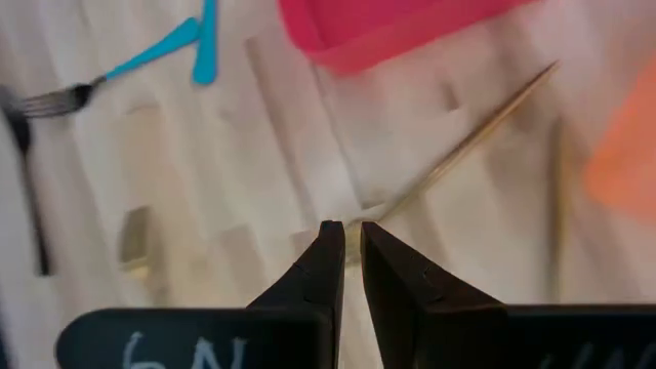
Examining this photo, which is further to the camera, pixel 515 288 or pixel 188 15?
pixel 188 15

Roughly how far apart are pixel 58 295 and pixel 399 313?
353 millimetres

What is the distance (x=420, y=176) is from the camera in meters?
0.231

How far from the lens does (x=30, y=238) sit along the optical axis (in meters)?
0.308

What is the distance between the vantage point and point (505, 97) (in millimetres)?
219

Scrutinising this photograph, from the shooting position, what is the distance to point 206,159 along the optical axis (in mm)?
269

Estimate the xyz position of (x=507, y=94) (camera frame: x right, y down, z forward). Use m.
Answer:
(0.120, -0.059, 0.219)

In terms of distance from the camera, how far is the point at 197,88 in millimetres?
271

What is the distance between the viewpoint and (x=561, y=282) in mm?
211

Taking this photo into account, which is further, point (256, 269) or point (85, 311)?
point (85, 311)

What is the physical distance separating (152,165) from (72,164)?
8.5 cm

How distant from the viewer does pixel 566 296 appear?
210mm

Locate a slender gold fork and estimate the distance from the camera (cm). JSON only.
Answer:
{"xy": [484, 128], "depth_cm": 22.2}

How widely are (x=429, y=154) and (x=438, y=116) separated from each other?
27mm

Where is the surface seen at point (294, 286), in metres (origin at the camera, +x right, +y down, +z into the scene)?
(-0.006, 0.020, 0.065)

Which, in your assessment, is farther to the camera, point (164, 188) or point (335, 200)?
point (164, 188)

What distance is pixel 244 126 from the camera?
262 millimetres

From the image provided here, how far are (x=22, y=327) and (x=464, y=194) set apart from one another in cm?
40.8
